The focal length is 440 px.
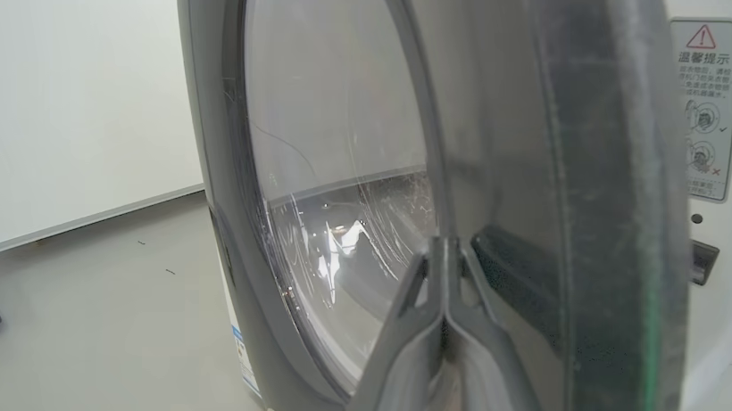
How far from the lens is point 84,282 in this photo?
3.097ft

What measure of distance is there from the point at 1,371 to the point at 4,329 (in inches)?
4.37

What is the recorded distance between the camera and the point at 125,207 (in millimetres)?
1115

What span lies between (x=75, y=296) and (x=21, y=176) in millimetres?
263

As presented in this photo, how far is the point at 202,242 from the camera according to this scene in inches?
42.63

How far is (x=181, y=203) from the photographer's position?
1250mm

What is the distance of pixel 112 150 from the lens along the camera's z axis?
1050mm

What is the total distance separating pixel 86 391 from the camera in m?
0.701

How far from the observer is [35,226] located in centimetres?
98.8

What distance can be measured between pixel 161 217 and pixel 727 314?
1.210m

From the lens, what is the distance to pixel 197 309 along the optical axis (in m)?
0.871

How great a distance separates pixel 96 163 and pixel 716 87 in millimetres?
1138

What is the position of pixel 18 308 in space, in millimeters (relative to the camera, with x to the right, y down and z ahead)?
(-630, 189, 870)

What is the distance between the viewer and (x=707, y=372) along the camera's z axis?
0.191m

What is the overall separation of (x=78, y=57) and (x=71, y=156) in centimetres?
20.4

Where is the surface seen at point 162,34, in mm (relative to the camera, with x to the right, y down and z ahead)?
(-449, -380, 1040)

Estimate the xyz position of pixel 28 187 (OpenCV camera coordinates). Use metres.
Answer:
(-0.671, -0.035, 0.957)
